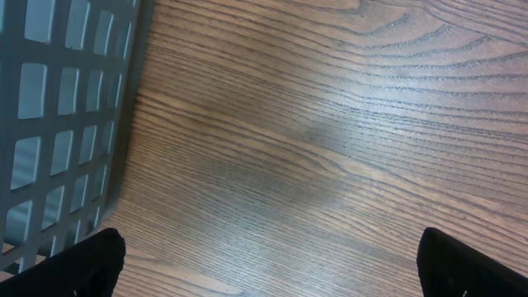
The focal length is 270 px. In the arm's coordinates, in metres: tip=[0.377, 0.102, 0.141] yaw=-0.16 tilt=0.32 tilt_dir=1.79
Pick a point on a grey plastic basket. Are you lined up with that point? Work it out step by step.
Grey plastic basket: pixel (64, 32)
Where the gripper would land: (284, 161)
Offset right in the image ≈ -0.107 m
Offset up in the image ≈ 0.083 m
Image right, in the arm's axes = (cos(yaw), sin(yaw)) = (cos(-0.16), sin(-0.16)) = (0.987, -0.159)
Image up, in the arm's axes = (-sin(yaw), cos(yaw)) = (0.159, 0.987)
Move = offset right × image right + offset up × image up = -0.107 × (0.987, -0.159) + 0.083 × (0.159, 0.987) = (-0.092, 0.099) m
Goal = tip + move = (0.377, 0.102) + (-0.092, 0.099) = (0.285, 0.201) m
Length of the move = √((-0.092)² + 0.099²) = 0.135 m
Lined up (within 0.02 m)? 0.135 ≥ 0.02, so no
